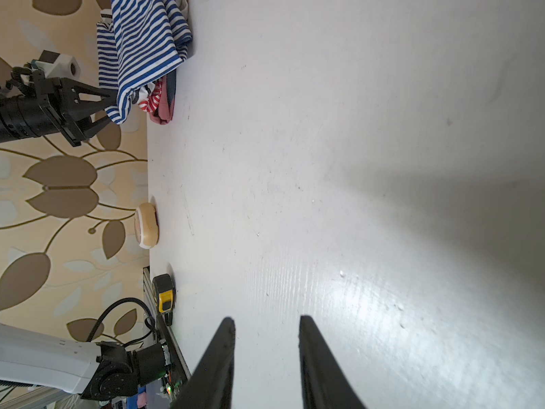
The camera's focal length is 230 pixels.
Camera-to-spot at pixel (258,339) range? A rough figure will do. Tell me briefly.
Answer:
225 mm, roughly.
Quick one: depth of the spot at pixel (500,330)? A rough figure will do. Tell me briefly.
Answer:
Roughly 97 mm from the viewpoint.
What is the distance between the camera and the spot at pixel (191,268)? A rough figure will do. Tell me briefly.
Answer:
Estimated at 362 mm.
Camera-to-spot at pixel (435,385) range? A rough figure will do. Tell me briefly.
Answer:
116 mm or so.
Can you tell me whether the spot at pixel (366,281) or the spot at pixel (1,312) is closer to the camera? Answer in a sentence.
Answer:
The spot at pixel (366,281) is closer to the camera.
Tell me how far into the scene the spot at pixel (235,75) sits, measured from the camera. A rough figure will do. Tell me briefly.
Answer:
About 219 mm.
Compute the norm of the vector from the spot at pixel (1,312) to the spot at pixel (366,281). A rough figure will do. Tell me briefly.
Answer:
Roughly 877 mm.
